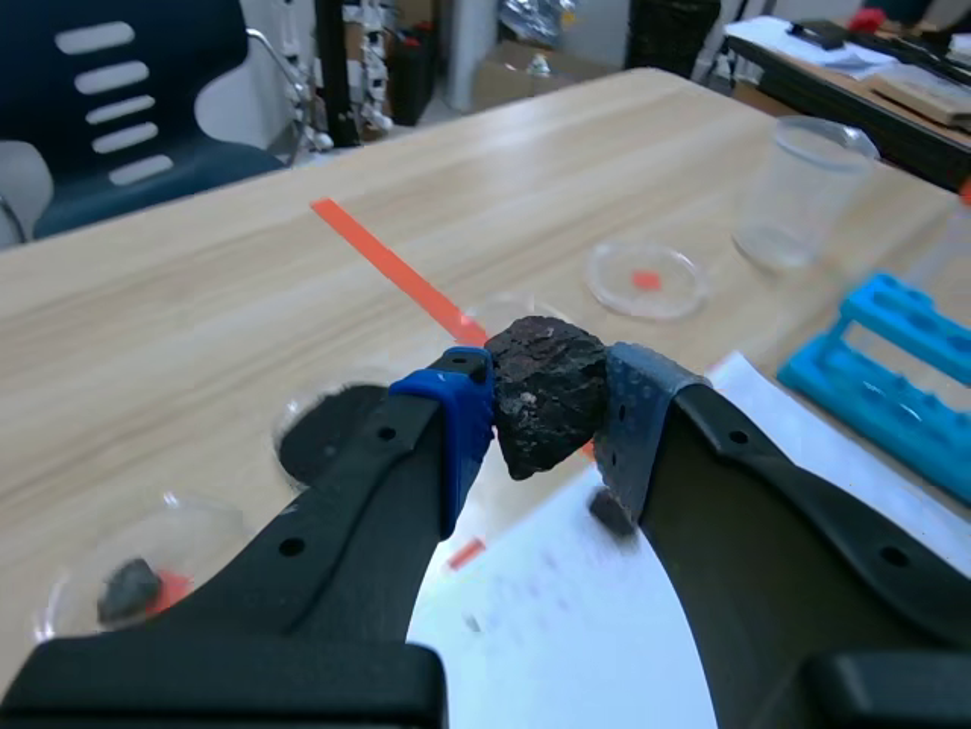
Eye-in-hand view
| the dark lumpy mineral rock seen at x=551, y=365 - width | 2.4cm |
